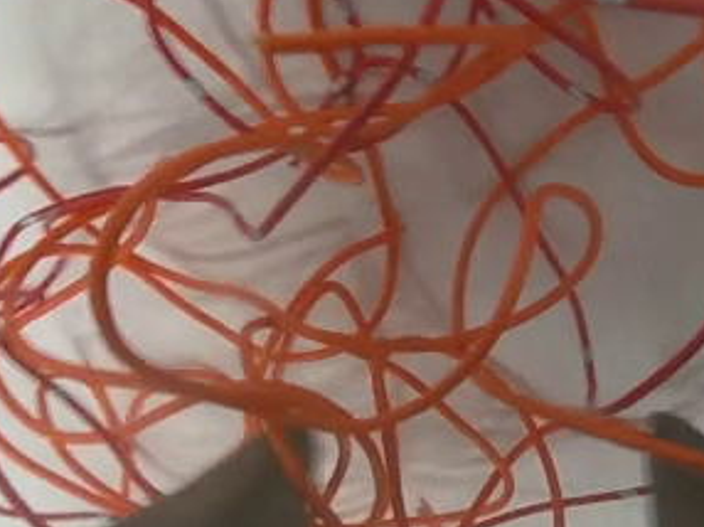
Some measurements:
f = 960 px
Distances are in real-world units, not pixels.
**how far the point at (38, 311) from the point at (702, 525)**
14.5 centimeters

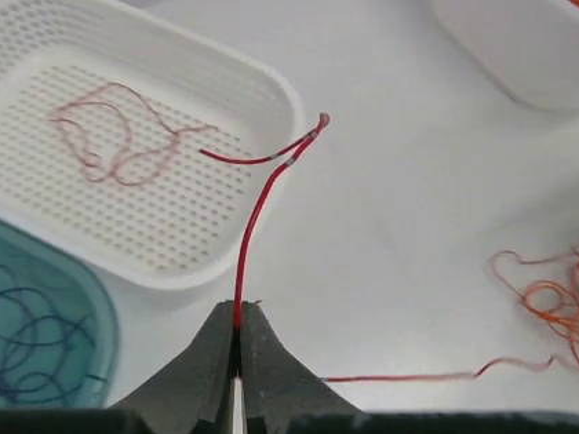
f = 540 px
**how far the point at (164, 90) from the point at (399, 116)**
25.7 centimeters

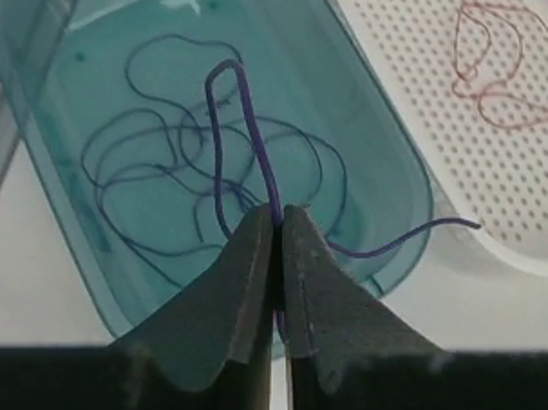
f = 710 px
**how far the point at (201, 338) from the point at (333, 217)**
51.2 centimeters

